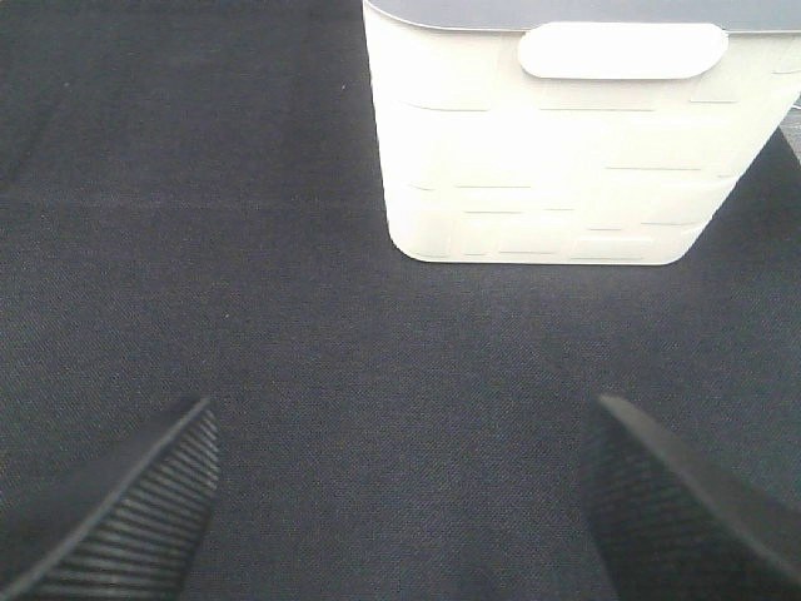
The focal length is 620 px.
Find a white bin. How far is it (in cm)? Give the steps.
Location: (552, 163)
Opposite edges: (377, 132), (772, 132)
Size in pixels = 772 - 377 = 395 px
Actual size ≈ 20.1 cm
Depth = focal length · actual size / size in pixels = 620 · 20.1 / 395 = 31.5 cm
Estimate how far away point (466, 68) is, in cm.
28.7
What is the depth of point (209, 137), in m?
0.49
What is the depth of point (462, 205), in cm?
36.7
